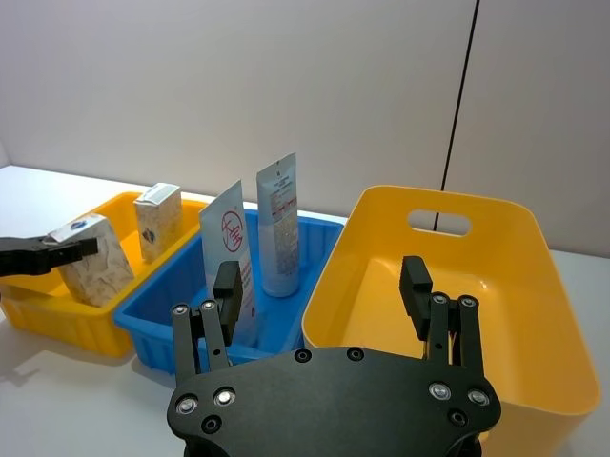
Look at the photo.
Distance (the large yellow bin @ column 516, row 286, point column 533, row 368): 4.2in
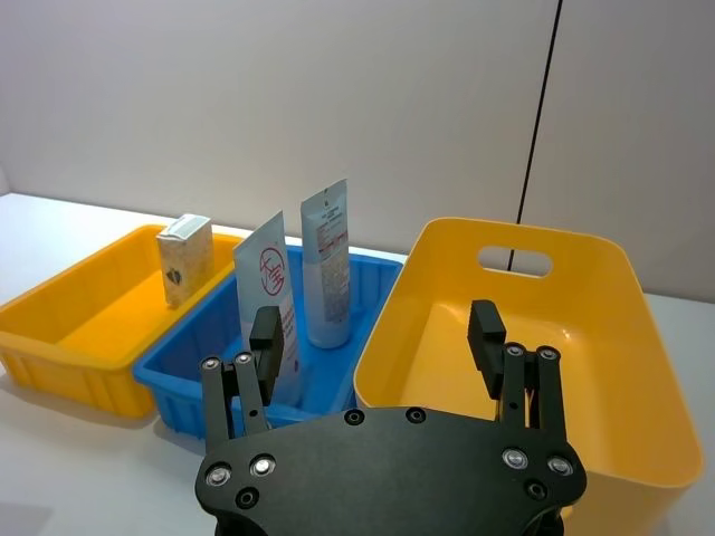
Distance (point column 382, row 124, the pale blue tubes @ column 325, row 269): 9.0in
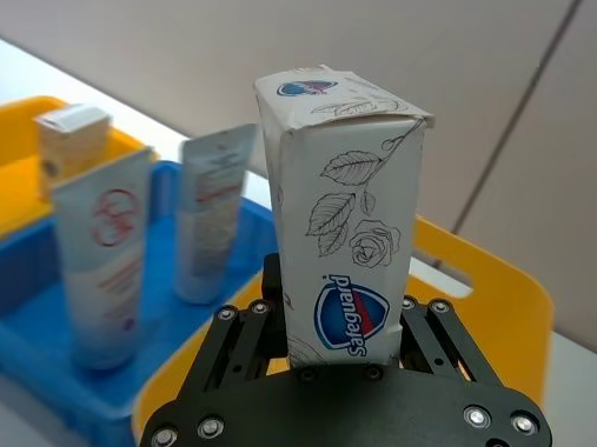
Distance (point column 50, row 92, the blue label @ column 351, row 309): 27.5in
